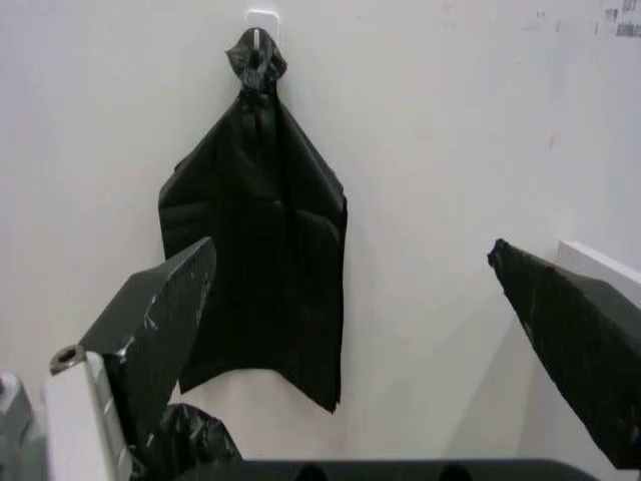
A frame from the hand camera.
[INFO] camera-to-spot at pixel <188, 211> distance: 49.1 cm
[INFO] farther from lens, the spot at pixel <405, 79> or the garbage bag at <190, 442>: the spot at pixel <405, 79>
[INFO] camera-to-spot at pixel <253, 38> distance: 45.6 cm
